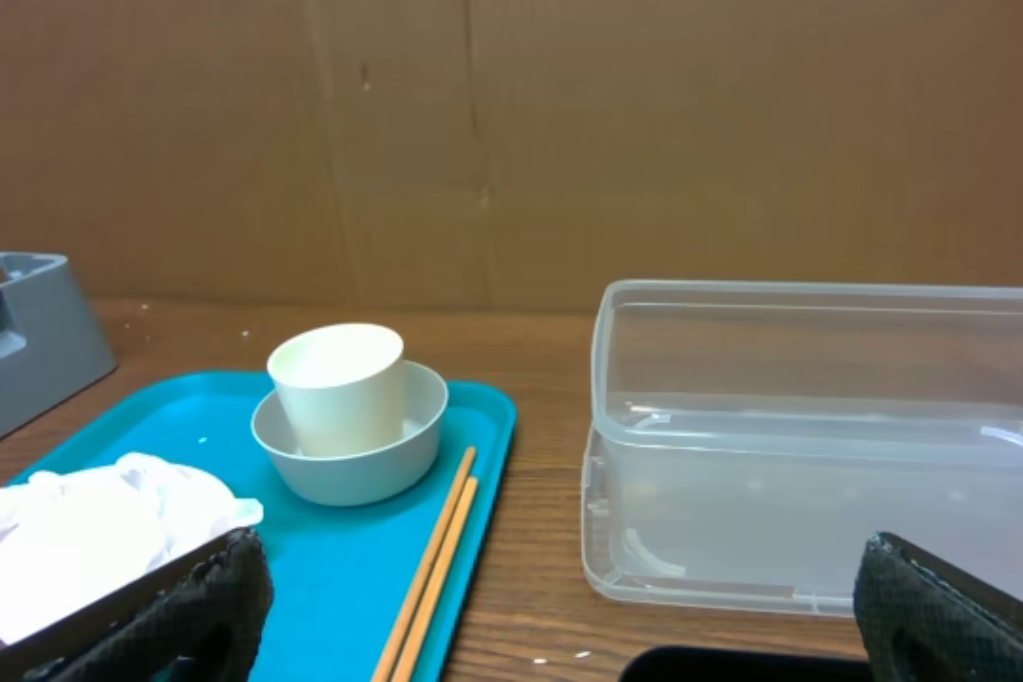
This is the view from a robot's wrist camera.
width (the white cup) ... 66 millimeters
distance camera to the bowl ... 350 millimeters
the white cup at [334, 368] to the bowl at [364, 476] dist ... 64 millimeters
